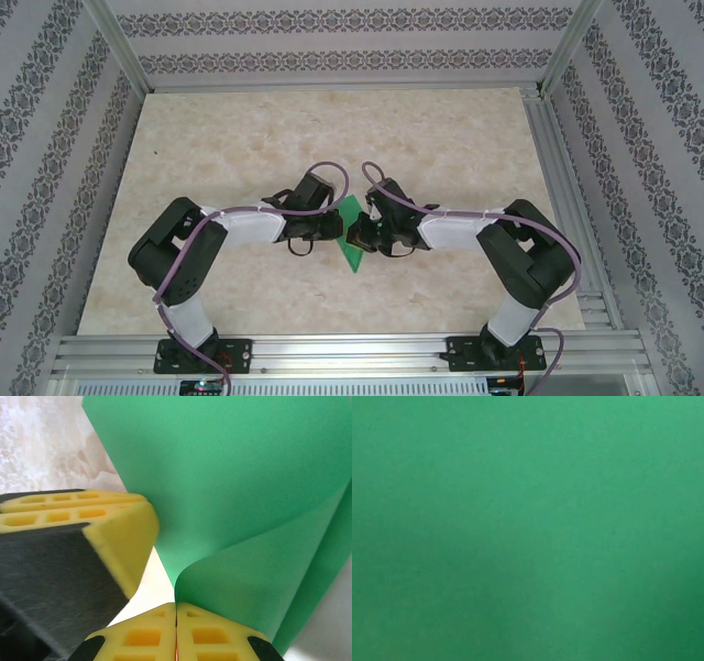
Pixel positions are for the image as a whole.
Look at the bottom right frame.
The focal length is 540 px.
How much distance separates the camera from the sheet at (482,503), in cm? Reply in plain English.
From where the picture was taken, the sheet at (482,503) is about 9.1cm away.

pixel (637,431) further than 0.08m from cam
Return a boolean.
true

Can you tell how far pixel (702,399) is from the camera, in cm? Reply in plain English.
The z-distance from the camera to pixel (702,399) is 11.3cm.

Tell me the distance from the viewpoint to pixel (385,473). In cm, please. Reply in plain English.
In this image, the depth of pixel (385,473) is roughly 8.3cm.

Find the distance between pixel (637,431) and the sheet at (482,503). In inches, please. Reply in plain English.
Straight-line distance, pixel (637,431) to the sheet at (482,503): 1.4in.

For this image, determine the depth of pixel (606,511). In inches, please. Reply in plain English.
The estimated depth of pixel (606,511) from the camera is 4.1in.

